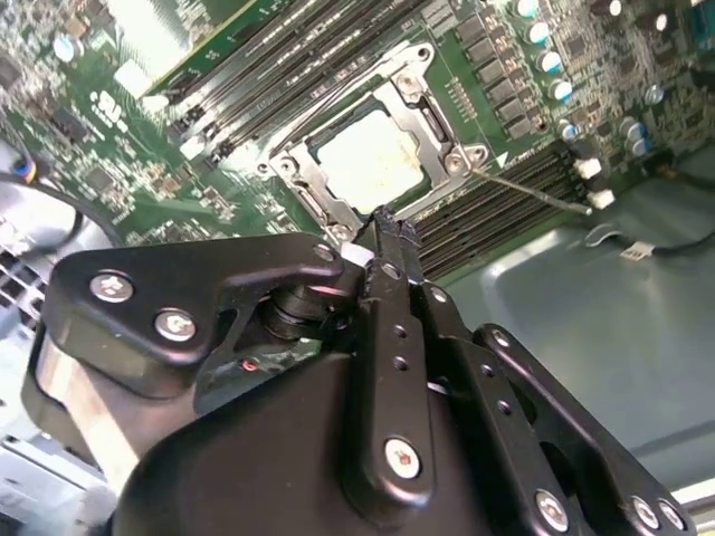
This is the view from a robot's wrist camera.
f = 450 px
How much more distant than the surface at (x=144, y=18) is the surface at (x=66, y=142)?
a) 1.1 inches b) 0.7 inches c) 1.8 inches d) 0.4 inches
a)

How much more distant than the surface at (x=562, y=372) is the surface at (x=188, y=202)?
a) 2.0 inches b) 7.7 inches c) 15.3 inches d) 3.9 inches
a)

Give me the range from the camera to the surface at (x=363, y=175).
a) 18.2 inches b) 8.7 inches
b)

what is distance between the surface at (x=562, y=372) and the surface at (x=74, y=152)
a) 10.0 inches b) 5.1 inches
a)

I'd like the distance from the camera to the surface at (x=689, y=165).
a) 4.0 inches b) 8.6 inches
b)

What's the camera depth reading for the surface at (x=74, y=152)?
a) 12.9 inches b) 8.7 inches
b)

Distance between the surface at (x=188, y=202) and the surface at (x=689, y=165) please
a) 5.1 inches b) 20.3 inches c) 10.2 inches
c)

